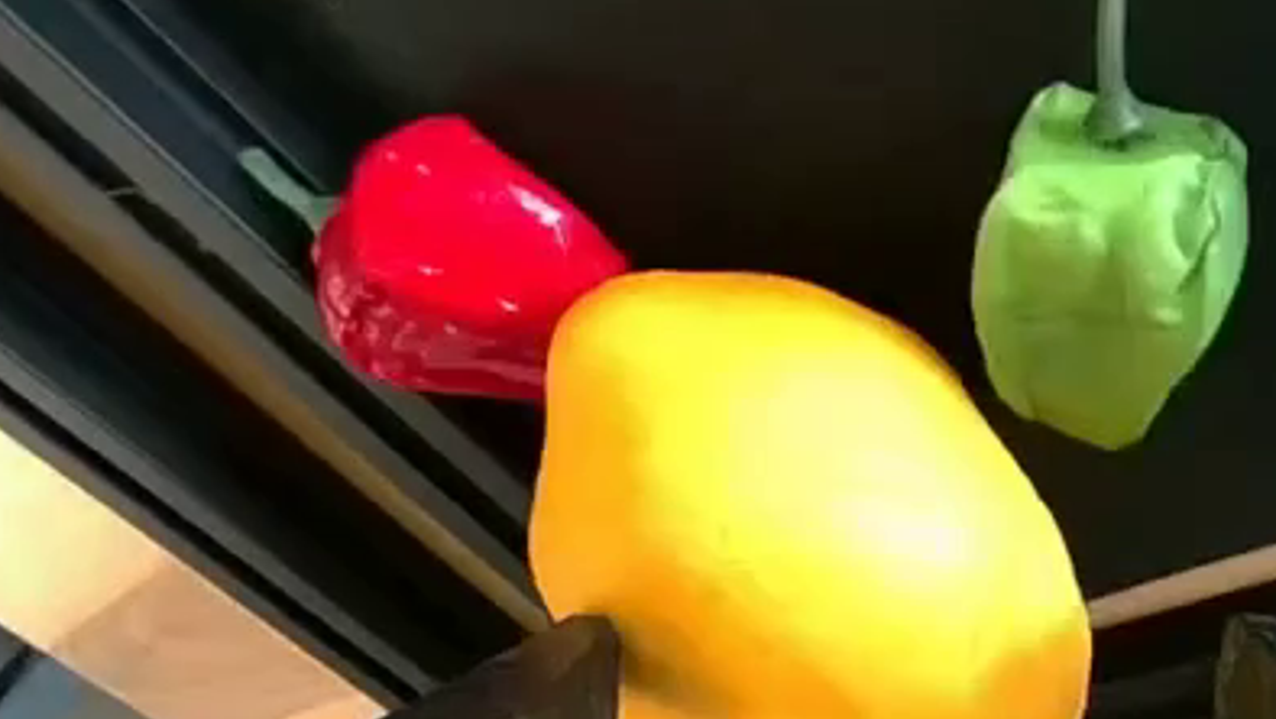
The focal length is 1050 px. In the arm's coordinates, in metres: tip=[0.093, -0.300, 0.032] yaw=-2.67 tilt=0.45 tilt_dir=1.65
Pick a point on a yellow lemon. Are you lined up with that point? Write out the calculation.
Yellow lemon: at (814, 565)
Where the gripper would land: (887, 657)
Error right in the image ~ -0.008 m
Error up in the image ~ 0.012 m
Image right, in the arm's axes = (cos(yaw), sin(yaw)) = (cos(-2.67), sin(-2.67)) = (-0.891, -0.454)
Image up, in the arm's axes = (-sin(yaw), cos(yaw)) = (0.454, -0.891)
Move = error right * image right + error up * image up = -0.008 * (-0.891, -0.454) + 0.012 * (0.454, -0.891) = (0.013, -0.007) m
Target = tip + move = (0.093, -0.300) + (0.013, -0.007) = (0.106, -0.307) m
Distance to move = sqrt(0.013**2 + (-0.007)**2) = 0.015 m
Lined up (within 0.02 m)? 0.015 < 0.02, so yes
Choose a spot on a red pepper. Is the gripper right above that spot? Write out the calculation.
Red pepper: at (442, 267)
Where the gripper would land: (887, 657)
Error right in the image ~ -0.058 m
Error up in the image ~ 0.021 m
Image right, in the arm's axes = (cos(yaw), sin(yaw)) = (cos(-2.67), sin(-2.67)) = (-0.891, -0.454)
Image up, in the arm's axes = (-sin(yaw), cos(yaw)) = (0.454, -0.891)
Move = error right * image right + error up * image up = -0.058 * (-0.891, -0.454) + 0.021 * (0.454, -0.891) = (0.061, 0.008) m
Target = tip + move = (0.093, -0.300) + (0.061, 0.008) = (0.154, -0.292) m
Distance to move = sqrt(0.061**2 + 0.008**2) = 0.062 m
Lined up (within 0.02 m)? 0.062 >= 0.02, so no
